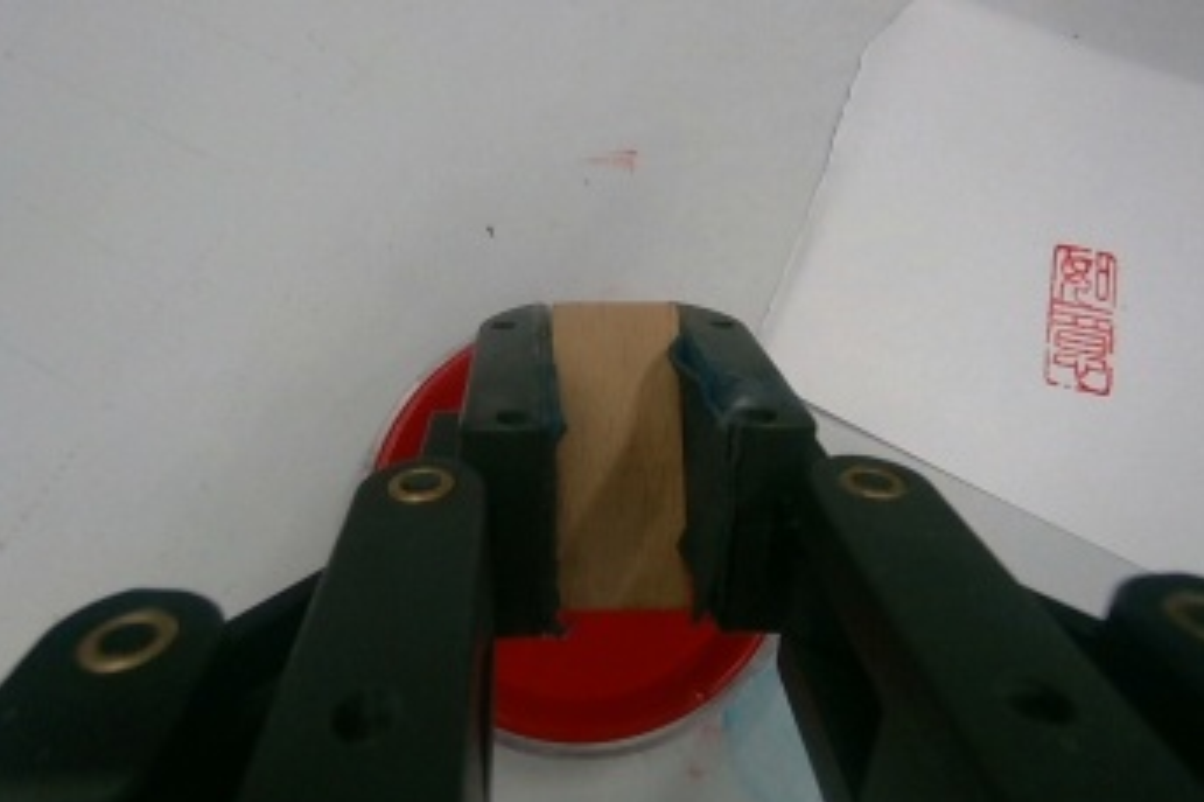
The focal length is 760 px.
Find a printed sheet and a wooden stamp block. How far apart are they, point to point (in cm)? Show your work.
Printed sheet: at (1051, 299), depth ≈ 15.7 cm
Wooden stamp block: at (621, 457), depth ≈ 9.8 cm
Difference in the image plane ≈ 9.9 cm
Depth difference = 15.7 - 9.8 = 5.9 cm
Straight-line distance = √(difference in the image plane² + depth difference²) = √(9.9² + 5.9²) = 11.5 cm
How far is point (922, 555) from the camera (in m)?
0.067
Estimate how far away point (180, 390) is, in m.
0.160
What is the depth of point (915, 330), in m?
0.156
